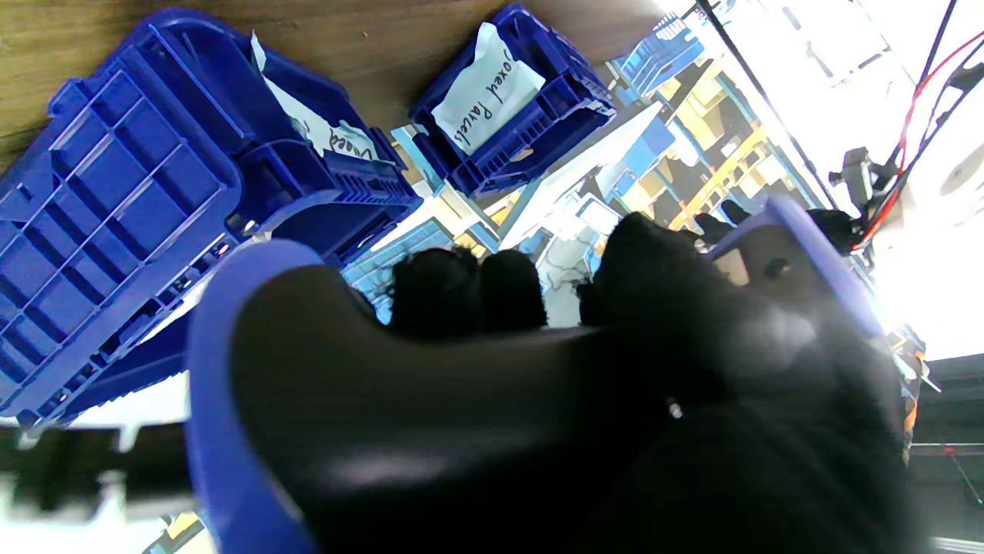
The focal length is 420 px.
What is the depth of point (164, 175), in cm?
21.6
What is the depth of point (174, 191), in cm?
21.7
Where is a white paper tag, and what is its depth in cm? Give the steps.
Position in the image: (496, 85)
Edge pixels: (439, 125), (513, 56)
Apparent size = sqrt((513 - 439)^2 + (125 - 56)^2) = 101 px
Actual size ≈ 12.1 cm
Depth = focal length * actual size / apparent size = 420 * 12.1 / 101 = 50.3 cm
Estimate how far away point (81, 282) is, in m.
0.23
